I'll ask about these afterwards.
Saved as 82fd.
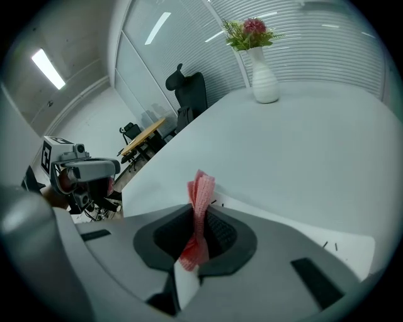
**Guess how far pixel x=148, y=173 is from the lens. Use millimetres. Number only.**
330

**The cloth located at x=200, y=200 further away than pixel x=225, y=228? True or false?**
True

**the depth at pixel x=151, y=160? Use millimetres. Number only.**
407

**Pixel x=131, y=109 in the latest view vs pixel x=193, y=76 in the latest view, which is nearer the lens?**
pixel x=193, y=76 in the latest view

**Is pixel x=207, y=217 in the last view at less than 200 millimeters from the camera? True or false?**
True

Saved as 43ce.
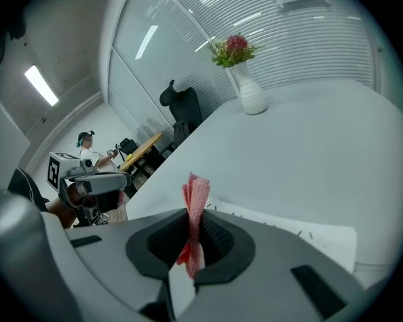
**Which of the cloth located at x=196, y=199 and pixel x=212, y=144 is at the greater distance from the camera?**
pixel x=212, y=144

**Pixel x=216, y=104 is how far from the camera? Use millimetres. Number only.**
887

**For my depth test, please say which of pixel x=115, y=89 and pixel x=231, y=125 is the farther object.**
pixel x=115, y=89

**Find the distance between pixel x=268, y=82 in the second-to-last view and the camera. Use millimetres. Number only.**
228

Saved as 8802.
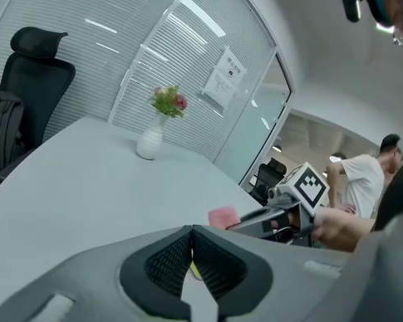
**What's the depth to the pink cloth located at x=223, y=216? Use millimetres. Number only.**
210

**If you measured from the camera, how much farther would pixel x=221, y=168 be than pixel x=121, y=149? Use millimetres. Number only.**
1149

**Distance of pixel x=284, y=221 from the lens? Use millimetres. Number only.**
170

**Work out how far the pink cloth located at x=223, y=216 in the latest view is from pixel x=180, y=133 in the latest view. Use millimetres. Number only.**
949

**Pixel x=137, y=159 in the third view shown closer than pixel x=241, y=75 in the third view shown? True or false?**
True

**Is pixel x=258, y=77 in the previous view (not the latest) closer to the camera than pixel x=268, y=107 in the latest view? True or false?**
True

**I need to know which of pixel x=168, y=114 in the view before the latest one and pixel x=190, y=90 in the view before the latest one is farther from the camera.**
pixel x=168, y=114 in the view before the latest one

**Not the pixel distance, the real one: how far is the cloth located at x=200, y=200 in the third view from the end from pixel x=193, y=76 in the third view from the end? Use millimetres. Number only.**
961

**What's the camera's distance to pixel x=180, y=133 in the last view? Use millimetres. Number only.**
1070

